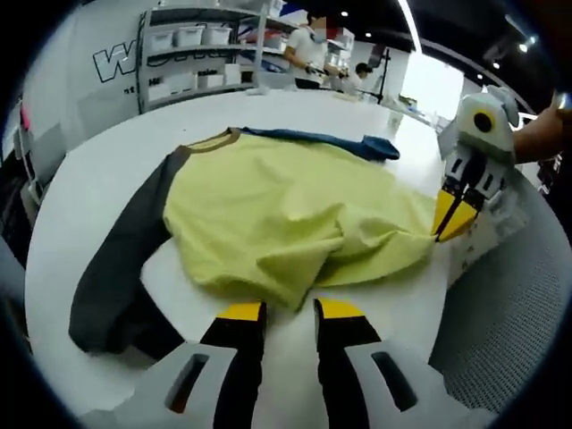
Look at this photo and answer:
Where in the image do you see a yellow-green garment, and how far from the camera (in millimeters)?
[295,219], 168 millimeters

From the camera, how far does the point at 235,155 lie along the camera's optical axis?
0.30 metres

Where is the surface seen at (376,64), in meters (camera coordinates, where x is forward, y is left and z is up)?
(1.381, -0.921, 1.571)

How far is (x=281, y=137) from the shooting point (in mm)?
366

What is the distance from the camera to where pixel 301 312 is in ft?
0.42

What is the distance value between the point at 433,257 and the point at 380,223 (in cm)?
11.4

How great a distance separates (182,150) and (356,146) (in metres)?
0.33

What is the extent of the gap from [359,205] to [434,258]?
0.12 metres

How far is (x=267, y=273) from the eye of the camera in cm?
12.0

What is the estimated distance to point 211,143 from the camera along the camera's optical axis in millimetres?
328

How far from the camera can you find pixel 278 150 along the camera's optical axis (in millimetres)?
324

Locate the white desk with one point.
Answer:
(98,180)

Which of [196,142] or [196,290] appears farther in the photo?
[196,142]

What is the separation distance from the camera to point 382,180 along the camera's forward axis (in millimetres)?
292

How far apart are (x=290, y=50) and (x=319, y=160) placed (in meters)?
1.66

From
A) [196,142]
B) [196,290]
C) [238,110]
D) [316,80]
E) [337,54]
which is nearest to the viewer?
[196,290]

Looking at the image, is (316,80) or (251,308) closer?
(251,308)

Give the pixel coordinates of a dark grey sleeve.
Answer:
[121,267]

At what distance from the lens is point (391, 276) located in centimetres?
15.9

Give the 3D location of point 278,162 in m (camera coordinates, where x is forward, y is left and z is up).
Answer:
(0.292, 0.018, 0.081)
